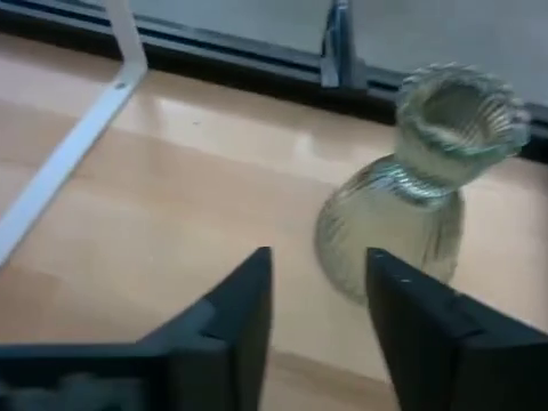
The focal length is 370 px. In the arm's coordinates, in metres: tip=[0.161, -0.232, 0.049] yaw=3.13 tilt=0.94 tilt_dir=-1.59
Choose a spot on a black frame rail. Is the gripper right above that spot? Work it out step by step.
Black frame rail: at (241, 63)
Spot straight below the gripper: (314, 325)
Offset right in the image: about -0.041 m
Offset up in the image: about 0.147 m
Image right, in the arm's axes = (cos(yaw), sin(yaw)) = (cos(3.13), sin(3.13)) = (-1.000, 0.012)
Image up, in the arm's axes = (-sin(yaw), cos(yaw)) = (-0.012, -1.000)
Move = offset right * image right + offset up * image up = -0.041 * (-1.000, 0.012) + 0.147 * (-0.012, -1.000) = (0.039, -0.147) m
Target = tip + move = (0.161, -0.232) + (0.039, -0.147) = (0.200, -0.379) m
Distance to move = sqrt(0.039^2 + (-0.147)^2) = 0.152 m
Lined up (within 0.02 m)? 0.152 >= 0.02, so no
